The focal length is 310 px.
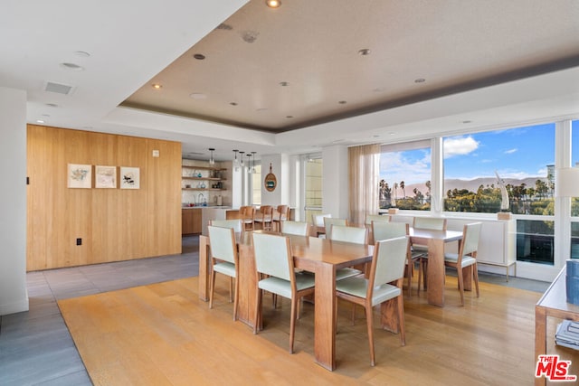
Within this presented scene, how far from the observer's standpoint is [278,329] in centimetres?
292

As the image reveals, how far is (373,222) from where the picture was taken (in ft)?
14.4

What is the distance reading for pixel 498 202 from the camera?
5.13m

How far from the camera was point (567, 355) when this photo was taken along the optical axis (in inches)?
94.3

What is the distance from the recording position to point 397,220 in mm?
5945

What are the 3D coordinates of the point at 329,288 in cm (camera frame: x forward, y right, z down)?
(228, 29, 70)

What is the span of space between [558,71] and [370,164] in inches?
137

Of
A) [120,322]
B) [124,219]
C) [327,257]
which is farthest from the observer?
[124,219]

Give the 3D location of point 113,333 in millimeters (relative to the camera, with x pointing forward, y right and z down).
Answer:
(2824, -1595, 1271)

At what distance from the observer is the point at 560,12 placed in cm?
236

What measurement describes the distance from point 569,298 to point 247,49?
3065mm

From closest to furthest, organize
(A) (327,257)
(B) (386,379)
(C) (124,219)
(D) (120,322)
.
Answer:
(B) (386,379)
(A) (327,257)
(D) (120,322)
(C) (124,219)

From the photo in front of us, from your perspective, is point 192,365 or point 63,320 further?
point 63,320

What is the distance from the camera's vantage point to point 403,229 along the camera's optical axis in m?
3.97

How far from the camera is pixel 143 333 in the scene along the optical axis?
282 cm

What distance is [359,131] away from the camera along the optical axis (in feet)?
17.6

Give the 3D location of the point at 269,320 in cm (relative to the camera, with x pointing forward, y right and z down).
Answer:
(313, -20, 128)

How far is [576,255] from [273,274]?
4.43m

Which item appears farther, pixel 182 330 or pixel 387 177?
pixel 387 177

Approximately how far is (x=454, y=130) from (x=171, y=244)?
575 cm

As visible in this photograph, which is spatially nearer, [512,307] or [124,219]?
[512,307]

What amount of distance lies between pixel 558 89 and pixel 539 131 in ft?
5.57

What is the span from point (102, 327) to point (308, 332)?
1.94m
